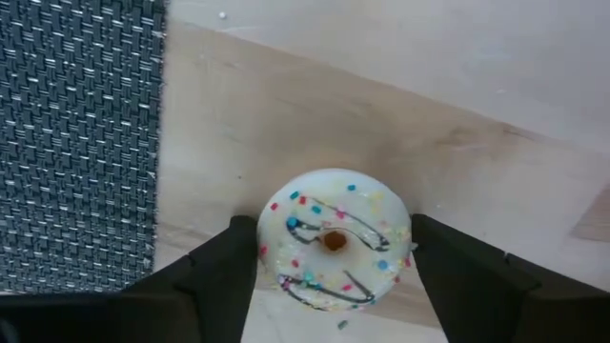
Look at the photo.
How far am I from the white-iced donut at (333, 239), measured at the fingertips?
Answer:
1.7 cm.
